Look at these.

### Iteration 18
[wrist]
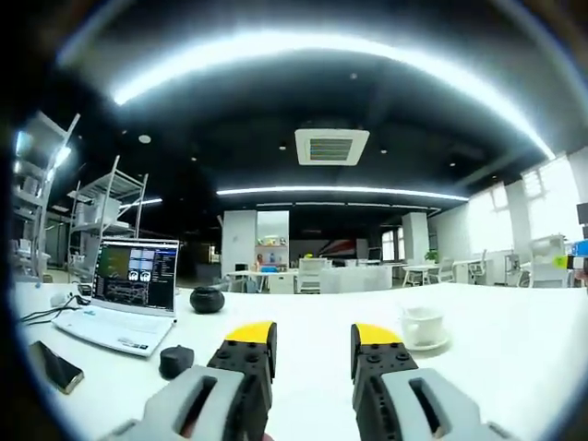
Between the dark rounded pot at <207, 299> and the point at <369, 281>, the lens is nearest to the dark rounded pot at <207, 299>.
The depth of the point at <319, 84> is 6 ft.
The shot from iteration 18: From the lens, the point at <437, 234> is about 18 ft away.
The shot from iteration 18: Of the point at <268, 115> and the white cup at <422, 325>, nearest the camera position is the white cup at <422, 325>.

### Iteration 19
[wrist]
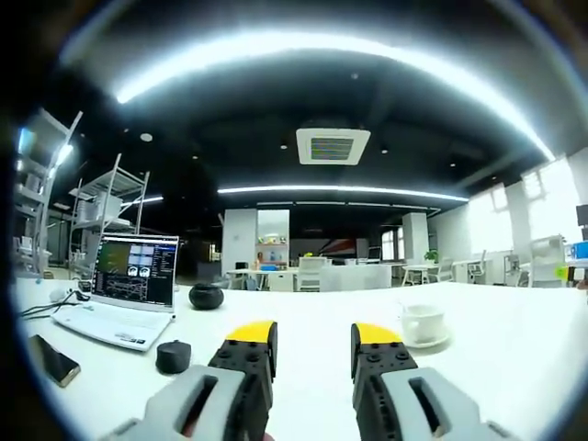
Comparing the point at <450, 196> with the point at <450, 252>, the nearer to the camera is the point at <450, 196>.
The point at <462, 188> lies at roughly 12 ft from the camera.
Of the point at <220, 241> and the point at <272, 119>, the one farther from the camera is the point at <220, 241>.
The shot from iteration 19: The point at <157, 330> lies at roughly 1 ft from the camera.

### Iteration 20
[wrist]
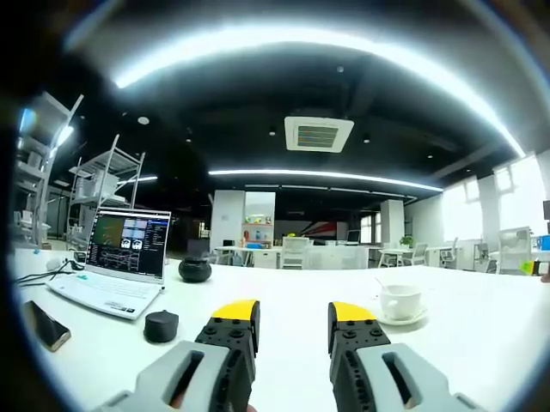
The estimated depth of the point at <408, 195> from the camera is 17 ft.
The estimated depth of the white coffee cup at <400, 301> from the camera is 1 ft.
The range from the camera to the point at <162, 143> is 9 ft.

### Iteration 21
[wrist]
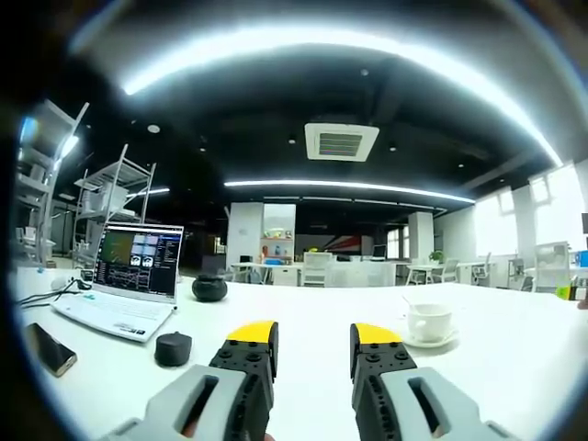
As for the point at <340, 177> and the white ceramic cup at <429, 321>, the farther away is the point at <340, 177>.
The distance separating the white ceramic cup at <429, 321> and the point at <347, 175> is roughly 12 ft.
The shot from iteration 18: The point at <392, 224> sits 18 ft from the camera.
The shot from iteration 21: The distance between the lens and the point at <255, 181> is 13 ft.
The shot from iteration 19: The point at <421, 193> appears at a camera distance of 14 ft.
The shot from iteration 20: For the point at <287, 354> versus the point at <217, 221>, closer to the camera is the point at <287, 354>.
